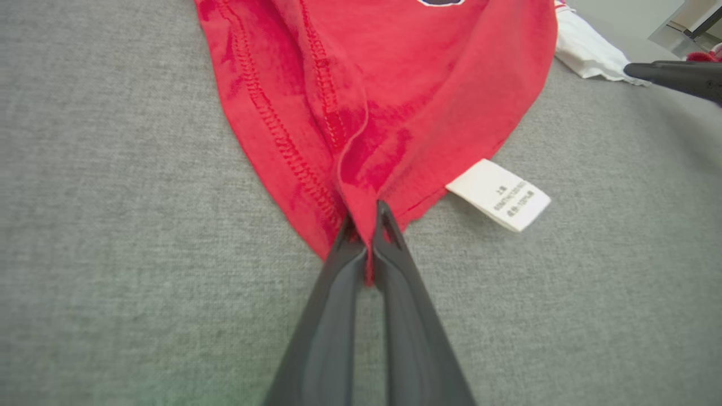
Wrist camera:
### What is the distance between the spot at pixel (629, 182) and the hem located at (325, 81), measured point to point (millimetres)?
179 mm

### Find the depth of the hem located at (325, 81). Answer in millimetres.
115 mm

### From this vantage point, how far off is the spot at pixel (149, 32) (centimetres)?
11.7 cm

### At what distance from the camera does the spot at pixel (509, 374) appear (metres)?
0.095 m

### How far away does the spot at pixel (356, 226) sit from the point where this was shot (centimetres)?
8.9 cm

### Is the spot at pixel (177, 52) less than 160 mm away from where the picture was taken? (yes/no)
Yes

